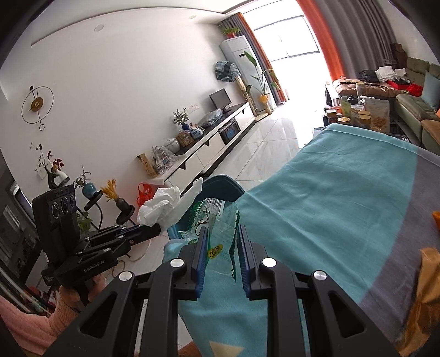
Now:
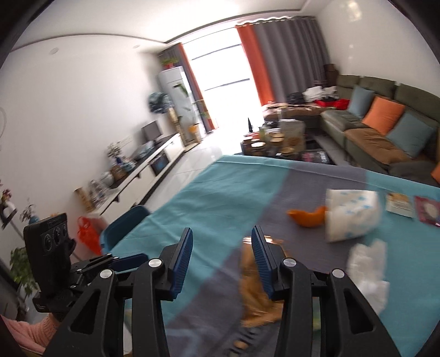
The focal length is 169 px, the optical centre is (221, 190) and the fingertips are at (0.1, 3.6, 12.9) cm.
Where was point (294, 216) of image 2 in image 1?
[437, 221]
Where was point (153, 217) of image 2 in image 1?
[256, 195]
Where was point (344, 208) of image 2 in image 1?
out of view
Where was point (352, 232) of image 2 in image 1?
out of view
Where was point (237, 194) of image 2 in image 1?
[373, 176]
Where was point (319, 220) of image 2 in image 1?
out of view
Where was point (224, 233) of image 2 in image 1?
[370, 232]
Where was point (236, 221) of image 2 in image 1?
[382, 216]
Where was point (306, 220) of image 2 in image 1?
out of view
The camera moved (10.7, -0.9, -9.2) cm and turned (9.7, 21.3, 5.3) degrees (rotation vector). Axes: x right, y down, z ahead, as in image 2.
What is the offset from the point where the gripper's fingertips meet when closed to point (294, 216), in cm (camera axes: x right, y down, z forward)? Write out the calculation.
Match in image 1: (437, 221)
Lens distortion: too large to triangulate
Depth ≈ 22.4 cm
Right of the camera ≈ 10.3 cm
Down from the camera ≈ 3.8 cm
Offset = (right, down, depth) − fingertips = (10.3, 3.8, 22.4) − (0.1, 3.6, 12.9) = (10.2, 0.2, 9.5) cm
Between the fingers? no
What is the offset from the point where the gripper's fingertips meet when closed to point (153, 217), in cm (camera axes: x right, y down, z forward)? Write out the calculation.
Match in image 1: (256, 195)
Lens distortion: too large to triangulate
Depth ≈ 34.6 cm
Right of the camera ≈ -15.0 cm
Down from the camera ≈ 6.0 cm
Offset = (right, down, depth) − fingertips = (-15.0, 6.0, 34.6) − (0.1, 3.6, 12.9) = (-15.1, 2.4, 21.7) cm
Between the fingers? no
